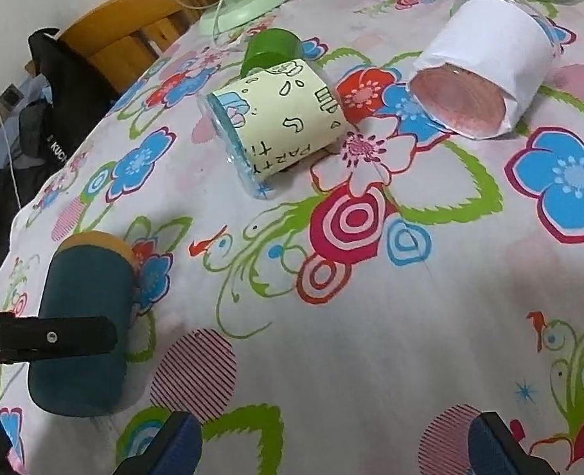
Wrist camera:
**The white paper cup at x=485, y=67: less than 31 centimetres from camera?
a. Yes
b. No**
a.

**Is pixel x=353, y=72 further away from the camera than the printed sleeve at x=279, y=121?
a. Yes
b. No**
a.

**What's the distance between the white paper cup at x=485, y=67 and the printed sleeve at x=279, y=121?
a. 6 centimetres
b. 11 centimetres**
b.

